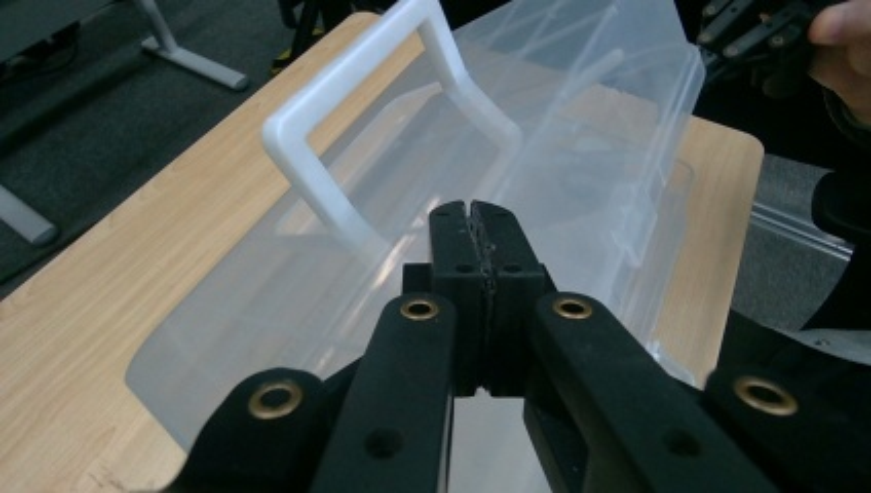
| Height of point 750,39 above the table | 216 millimeters. |
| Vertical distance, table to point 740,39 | 212 millimeters. |
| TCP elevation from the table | 288 millimeters. |
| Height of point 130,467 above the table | 0 millimeters. |
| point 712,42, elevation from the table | 208 millimeters. |
